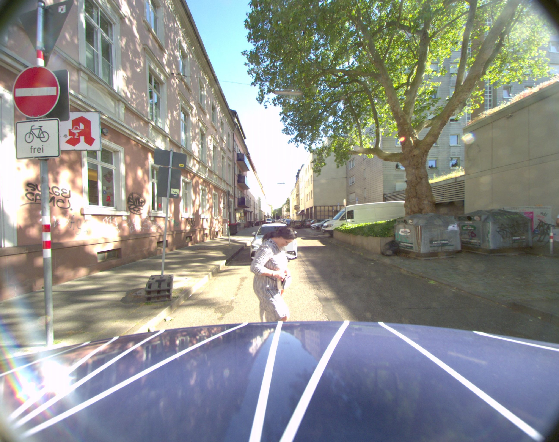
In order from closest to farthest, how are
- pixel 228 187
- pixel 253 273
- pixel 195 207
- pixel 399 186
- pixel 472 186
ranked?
pixel 253 273 → pixel 195 207 → pixel 472 186 → pixel 228 187 → pixel 399 186

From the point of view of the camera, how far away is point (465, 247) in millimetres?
7773

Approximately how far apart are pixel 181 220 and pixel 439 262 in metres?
11.1

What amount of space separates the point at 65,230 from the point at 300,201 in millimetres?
50566

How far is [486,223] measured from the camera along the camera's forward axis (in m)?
7.00

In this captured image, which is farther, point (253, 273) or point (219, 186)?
point (219, 186)

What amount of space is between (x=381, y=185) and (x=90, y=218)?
1004 inches

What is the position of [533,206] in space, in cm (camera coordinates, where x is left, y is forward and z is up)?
(-1252, 970, 82)

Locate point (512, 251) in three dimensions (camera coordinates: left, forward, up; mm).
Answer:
(-8059, 6816, -986)

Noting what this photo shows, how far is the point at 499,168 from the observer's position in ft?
36.5

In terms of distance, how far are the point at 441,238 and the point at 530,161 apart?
836 centimetres

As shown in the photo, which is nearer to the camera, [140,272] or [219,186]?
[140,272]

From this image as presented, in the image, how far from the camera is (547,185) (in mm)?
9221

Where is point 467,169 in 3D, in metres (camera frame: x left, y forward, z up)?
(-12.42, 13.04, 3.52)

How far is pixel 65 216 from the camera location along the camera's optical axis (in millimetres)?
4472

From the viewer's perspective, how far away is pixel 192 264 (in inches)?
276

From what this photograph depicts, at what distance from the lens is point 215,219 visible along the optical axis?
15104mm

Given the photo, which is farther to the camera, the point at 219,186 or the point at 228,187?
the point at 228,187

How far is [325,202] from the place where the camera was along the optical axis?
35093 mm

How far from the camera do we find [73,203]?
4640 mm

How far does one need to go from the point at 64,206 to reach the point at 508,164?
18661mm

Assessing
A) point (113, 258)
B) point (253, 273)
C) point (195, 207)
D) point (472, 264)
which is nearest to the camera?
point (253, 273)

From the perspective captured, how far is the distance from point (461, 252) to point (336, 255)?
4.40 metres
